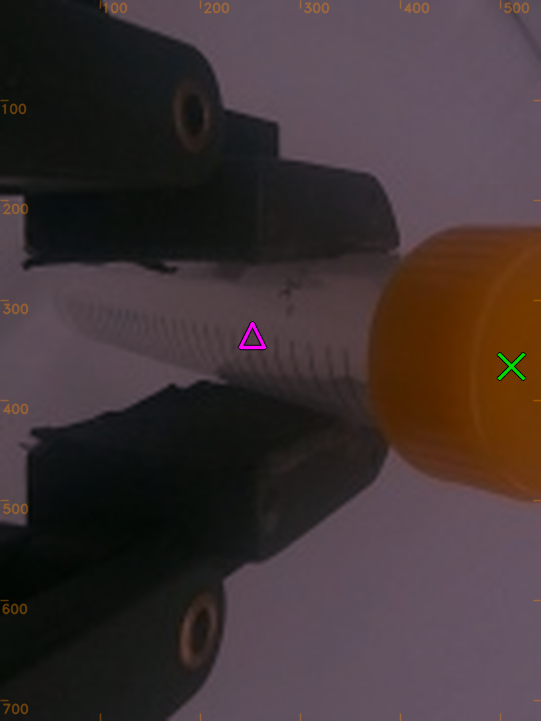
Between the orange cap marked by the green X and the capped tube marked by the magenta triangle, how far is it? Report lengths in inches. 1.3 inches.
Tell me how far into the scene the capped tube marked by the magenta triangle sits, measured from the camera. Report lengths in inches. 3.4 inches.
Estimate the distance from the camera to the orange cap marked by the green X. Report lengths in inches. 2.2 inches.
